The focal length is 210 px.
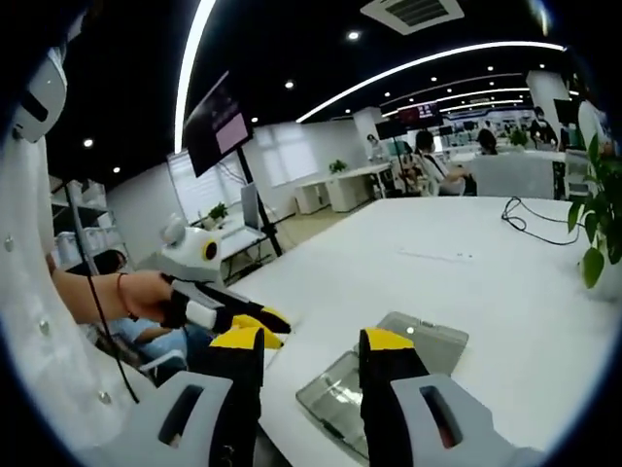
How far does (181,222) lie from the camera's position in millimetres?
209

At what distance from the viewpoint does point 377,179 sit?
392.3 cm

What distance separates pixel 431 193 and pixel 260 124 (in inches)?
187.57

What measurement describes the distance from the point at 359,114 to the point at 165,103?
5130 millimetres

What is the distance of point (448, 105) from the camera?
4372mm

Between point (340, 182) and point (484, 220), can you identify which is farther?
point (340, 182)

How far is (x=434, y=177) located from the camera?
5.423 feet

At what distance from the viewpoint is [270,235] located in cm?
106.8

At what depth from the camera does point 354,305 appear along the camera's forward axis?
1.488ft

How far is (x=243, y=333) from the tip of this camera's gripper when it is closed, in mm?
53

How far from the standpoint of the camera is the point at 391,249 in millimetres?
638

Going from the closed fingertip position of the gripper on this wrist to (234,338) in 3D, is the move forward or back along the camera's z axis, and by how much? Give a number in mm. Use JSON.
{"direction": "back", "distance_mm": 40}

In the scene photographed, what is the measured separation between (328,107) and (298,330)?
6190 millimetres

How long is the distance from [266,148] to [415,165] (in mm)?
3704

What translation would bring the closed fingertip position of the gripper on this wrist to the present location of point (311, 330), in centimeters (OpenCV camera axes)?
(-0.5, 14.0, 29.6)

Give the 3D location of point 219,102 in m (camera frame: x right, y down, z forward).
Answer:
(-0.402, -0.589, 0.685)

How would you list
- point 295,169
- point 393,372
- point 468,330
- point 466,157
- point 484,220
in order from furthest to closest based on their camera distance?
point 295,169, point 466,157, point 484,220, point 468,330, point 393,372

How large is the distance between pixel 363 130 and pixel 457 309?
6227 millimetres

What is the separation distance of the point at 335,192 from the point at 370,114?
3055mm

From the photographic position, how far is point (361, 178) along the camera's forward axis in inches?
165.90

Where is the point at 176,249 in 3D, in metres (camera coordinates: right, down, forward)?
(-0.155, 0.013, 0.199)

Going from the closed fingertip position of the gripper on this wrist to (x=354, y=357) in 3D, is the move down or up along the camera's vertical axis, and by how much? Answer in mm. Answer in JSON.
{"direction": "down", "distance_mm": 128}

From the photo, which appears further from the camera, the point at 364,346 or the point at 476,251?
the point at 476,251

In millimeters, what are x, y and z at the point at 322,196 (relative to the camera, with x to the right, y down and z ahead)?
(264, -1070, 5138)

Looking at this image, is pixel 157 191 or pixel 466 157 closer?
pixel 466 157

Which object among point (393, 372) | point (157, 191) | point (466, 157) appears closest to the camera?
point (393, 372)

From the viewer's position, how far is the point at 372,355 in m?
0.08
